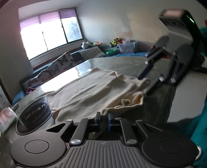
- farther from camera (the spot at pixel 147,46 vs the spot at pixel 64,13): the spot at pixel 64,13
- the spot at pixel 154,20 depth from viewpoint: 1.38 m
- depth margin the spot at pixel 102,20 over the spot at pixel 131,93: 1.94 m
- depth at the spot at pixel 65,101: 0.29 m
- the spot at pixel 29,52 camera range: 1.90 m
